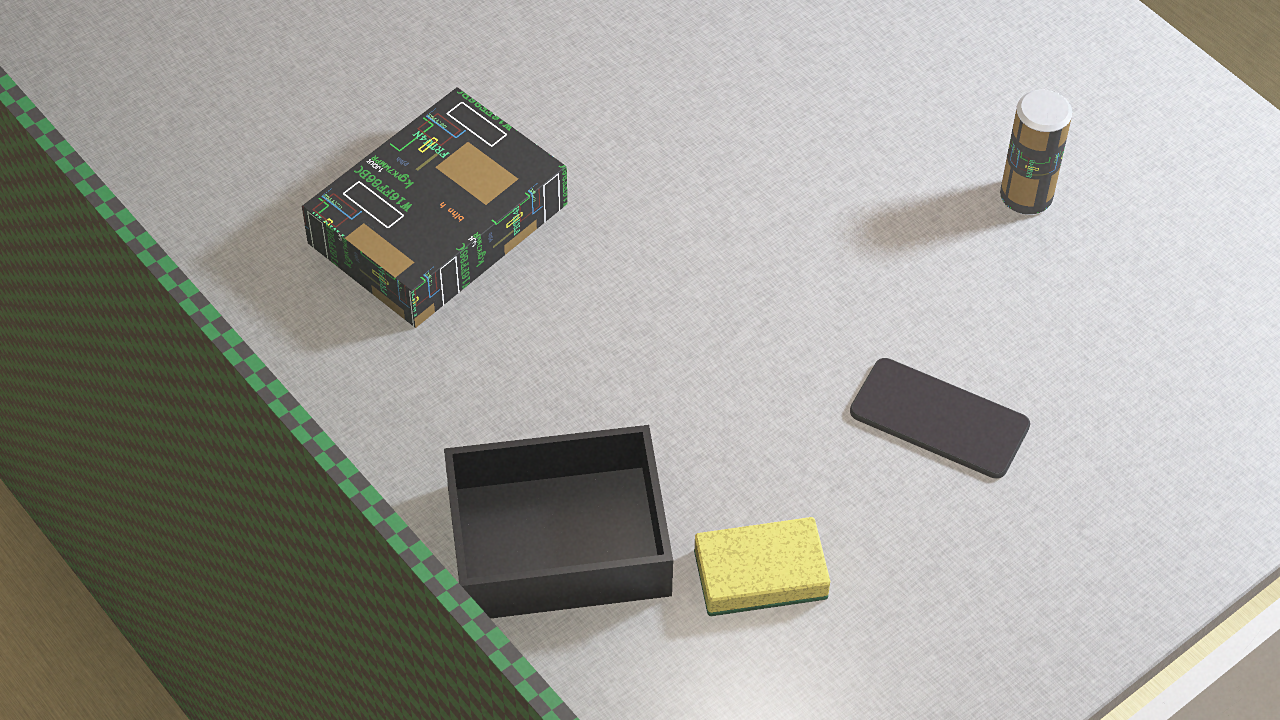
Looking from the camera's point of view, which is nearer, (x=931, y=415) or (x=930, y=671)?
(x=930, y=671)

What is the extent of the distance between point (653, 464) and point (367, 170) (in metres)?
0.440

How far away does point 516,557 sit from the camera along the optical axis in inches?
86.42

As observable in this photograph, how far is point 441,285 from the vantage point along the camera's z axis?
7.665 ft

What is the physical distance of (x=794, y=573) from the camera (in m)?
2.157

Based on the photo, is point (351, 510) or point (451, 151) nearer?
point (351, 510)

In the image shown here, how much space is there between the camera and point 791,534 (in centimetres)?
218.1

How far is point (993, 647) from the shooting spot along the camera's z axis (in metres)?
2.149

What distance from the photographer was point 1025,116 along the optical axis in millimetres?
2332

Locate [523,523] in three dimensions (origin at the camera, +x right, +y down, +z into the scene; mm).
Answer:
(-105, 148, 2216)

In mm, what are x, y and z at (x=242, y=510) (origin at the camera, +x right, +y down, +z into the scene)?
(-349, 132, 2154)

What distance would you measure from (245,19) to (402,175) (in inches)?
12.85

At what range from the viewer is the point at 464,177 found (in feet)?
7.808

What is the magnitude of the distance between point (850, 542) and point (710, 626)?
155 mm

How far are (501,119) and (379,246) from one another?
0.640ft

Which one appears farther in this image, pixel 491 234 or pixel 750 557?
pixel 491 234

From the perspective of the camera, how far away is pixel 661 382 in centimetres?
231.2
